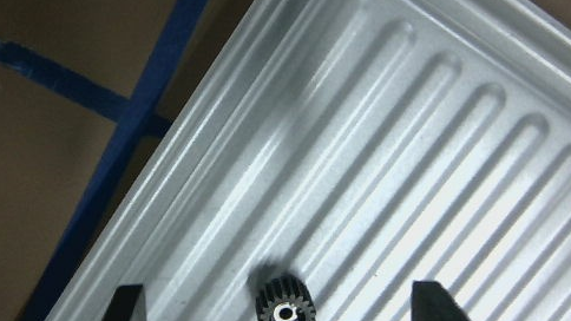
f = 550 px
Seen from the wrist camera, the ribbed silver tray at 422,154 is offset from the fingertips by 6 cm right.
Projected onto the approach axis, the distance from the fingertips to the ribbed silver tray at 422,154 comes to 4 cm.
